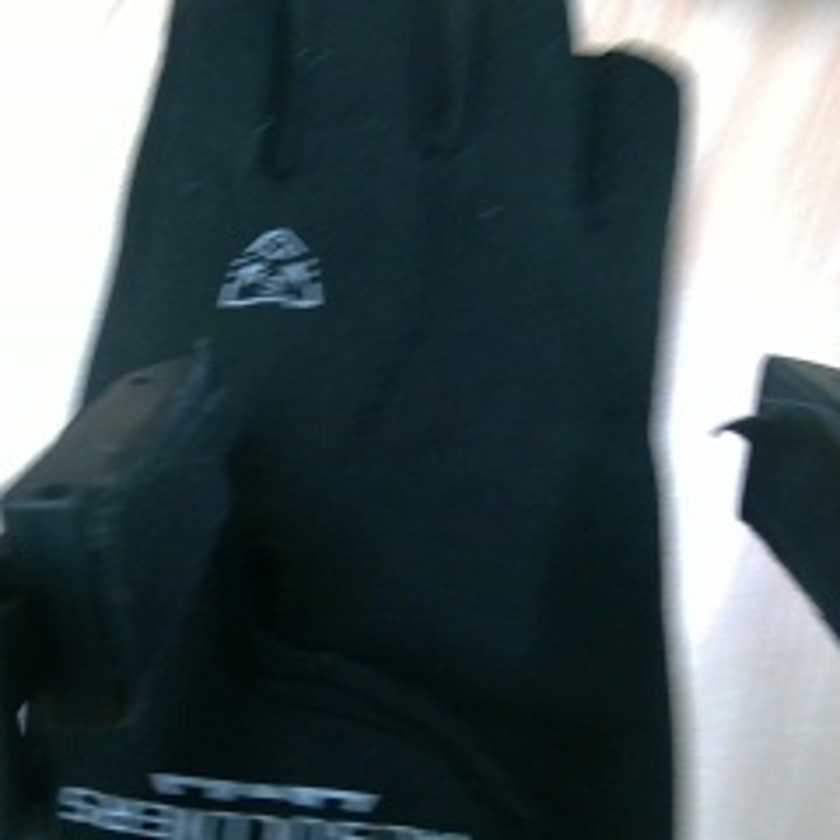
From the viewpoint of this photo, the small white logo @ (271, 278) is 0.154 m away.
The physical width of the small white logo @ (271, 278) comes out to 0.018 m.
